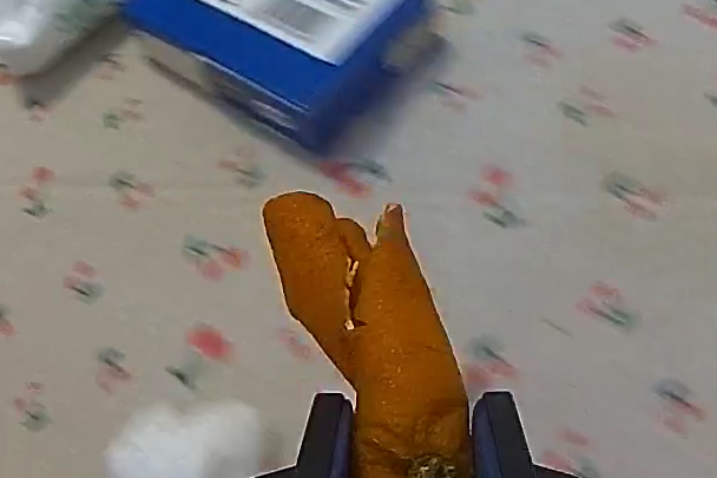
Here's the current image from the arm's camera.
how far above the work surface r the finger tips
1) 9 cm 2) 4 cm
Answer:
2
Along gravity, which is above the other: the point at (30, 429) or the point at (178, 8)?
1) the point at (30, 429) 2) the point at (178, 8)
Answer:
2
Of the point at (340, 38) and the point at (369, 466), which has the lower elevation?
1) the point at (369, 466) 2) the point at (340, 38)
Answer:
2
